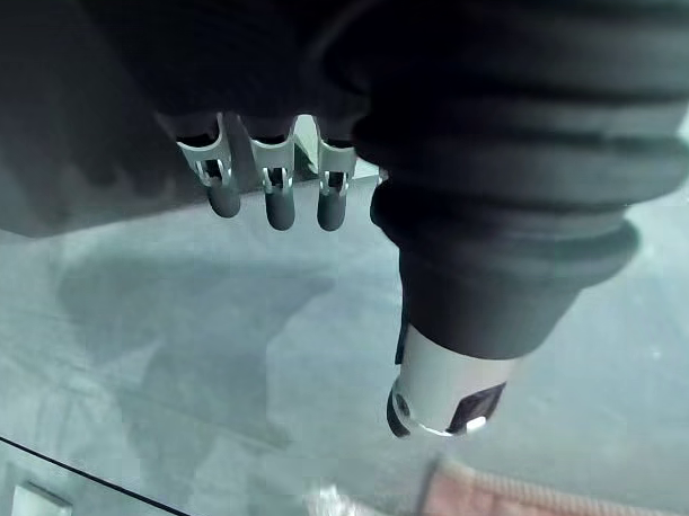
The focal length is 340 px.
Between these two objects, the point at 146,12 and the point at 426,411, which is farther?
the point at 426,411

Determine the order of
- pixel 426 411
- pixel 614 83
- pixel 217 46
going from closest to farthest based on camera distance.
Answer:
pixel 614 83
pixel 217 46
pixel 426 411

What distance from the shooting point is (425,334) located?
73 mm

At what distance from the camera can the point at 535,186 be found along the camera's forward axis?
0.155 ft

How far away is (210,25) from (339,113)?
0.090 ft

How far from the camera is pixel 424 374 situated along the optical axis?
0.081 meters

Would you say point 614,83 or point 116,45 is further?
point 116,45

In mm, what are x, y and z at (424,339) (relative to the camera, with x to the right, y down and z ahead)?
(18, 18, 74)

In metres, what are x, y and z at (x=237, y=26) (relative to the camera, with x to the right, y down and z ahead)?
(-0.018, -0.039, 0.060)

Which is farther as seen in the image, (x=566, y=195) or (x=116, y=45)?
(x=116, y=45)

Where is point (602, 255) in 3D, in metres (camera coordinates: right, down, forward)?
(0.040, 0.000, 0.052)

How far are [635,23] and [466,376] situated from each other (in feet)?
0.213

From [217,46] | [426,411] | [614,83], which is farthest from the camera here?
[426,411]

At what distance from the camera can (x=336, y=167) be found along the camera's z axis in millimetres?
151

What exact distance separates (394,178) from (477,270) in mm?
22

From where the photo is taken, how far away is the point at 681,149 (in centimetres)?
4.9

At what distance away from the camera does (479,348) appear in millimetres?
68

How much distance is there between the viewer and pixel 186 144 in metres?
0.131

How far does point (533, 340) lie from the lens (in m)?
0.067

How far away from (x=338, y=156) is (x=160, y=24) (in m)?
0.086

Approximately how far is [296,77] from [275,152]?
3.34 inches

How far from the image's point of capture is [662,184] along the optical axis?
49 millimetres
